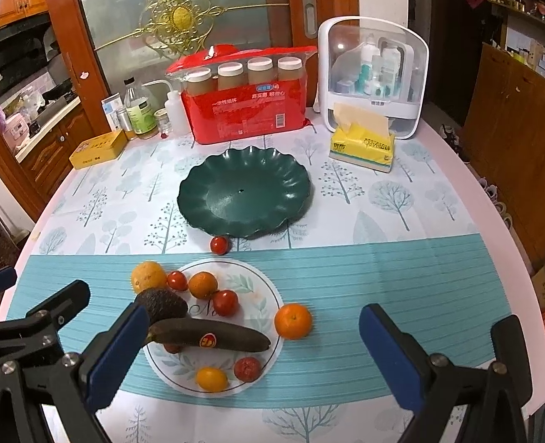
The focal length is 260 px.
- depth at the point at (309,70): 24.8 in
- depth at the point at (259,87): 19.8 in
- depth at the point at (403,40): 17.0 in
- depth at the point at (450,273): 13.1 in
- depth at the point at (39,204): 39.0 in
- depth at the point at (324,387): 9.9 in
